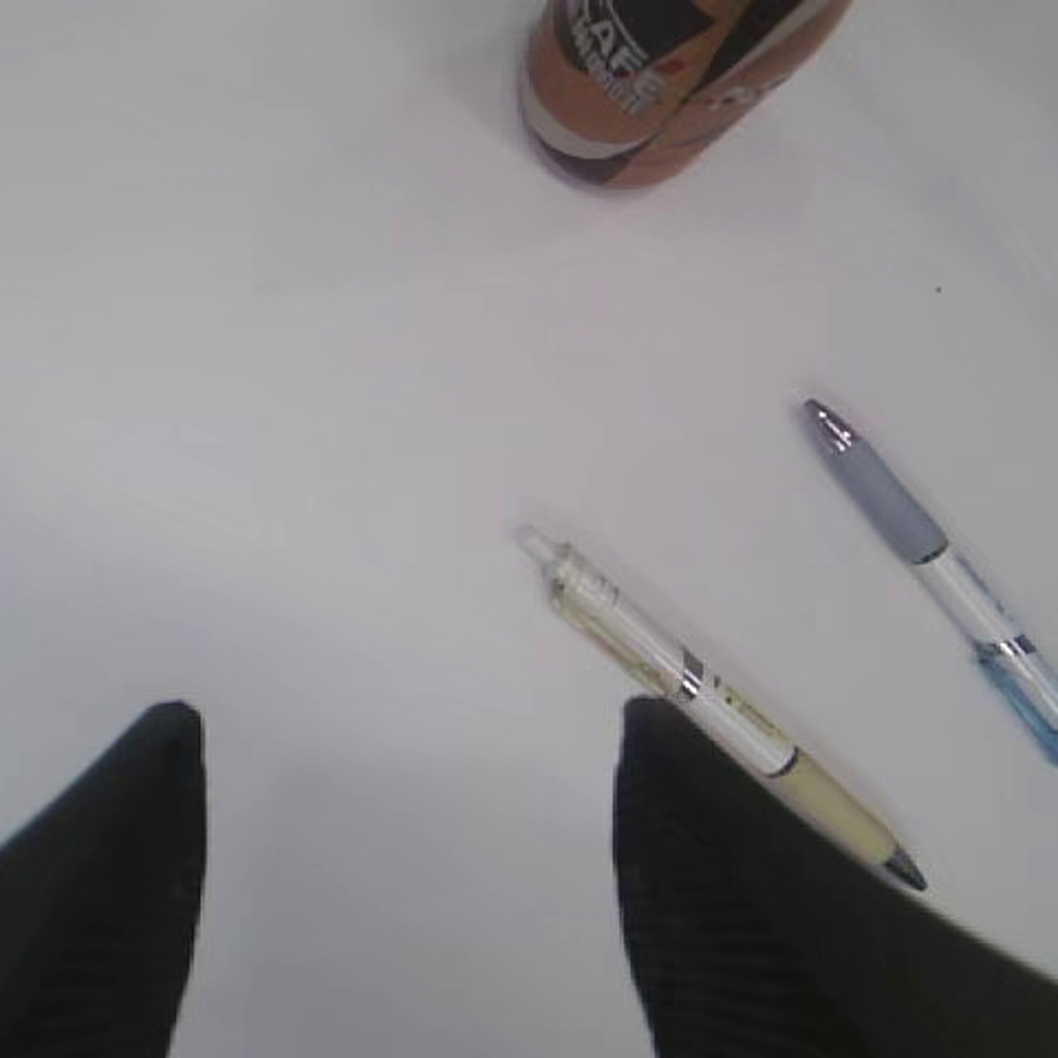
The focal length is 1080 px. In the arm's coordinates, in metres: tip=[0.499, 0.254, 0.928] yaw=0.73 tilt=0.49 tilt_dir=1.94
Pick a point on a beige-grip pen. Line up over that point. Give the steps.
Beige-grip pen: at (585, 596)
Where the gripper would land: (288, 668)
Error right in the picture ≈ 0.078 m
Error up in the picture ≈ 0.020 m
Picture right, in the arm's axes = (cos(yaw), sin(yaw)) = (cos(0.73), sin(0.73)) = (0.745, 0.667)
Picture up, in the arm's axes = (-sin(yaw), cos(yaw)) = (-0.667, 0.745)
Move = error right × picture right + error up × picture up = 0.078 × (0.745, 0.667) + 0.020 × (-0.667, 0.745) = (0.045, 0.067) m
Goal = tip + move = (0.499, 0.254) + (0.045, 0.067) = (0.544, 0.321) m
Distance to move = √(0.045² + 0.067²) = 0.081 m
Lined up before moving (within 0.02 m)? 0.081 ≥ 0.02, so no
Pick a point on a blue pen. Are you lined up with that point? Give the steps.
Blue pen: at (1037, 693)
Where the gripper would land: (288, 668)
Error right in the picture ≈ 0.211 m
Error up in the picture ≈ -0.006 m
Picture right, in the arm's axes = (cos(yaw), sin(yaw)) = (cos(0.73), sin(0.73)) = (0.745, 0.667)
Picture up, in the arm's axes = (-sin(yaw), cos(yaw)) = (-0.667, 0.745)
Move = error right × picture right + error up × picture up = 0.211 × (0.745, 0.667) + (-0.006) × (-0.667, 0.745) = (0.161, 0.136) m
Goal = tip + move = (0.499, 0.254) + (0.161, 0.136) = (0.660, 0.390) m
Distance to move = √(0.161² + 0.136²) = 0.211 m
Lined up (within 0.02 m)? 0.211 ≥ 0.02, so no
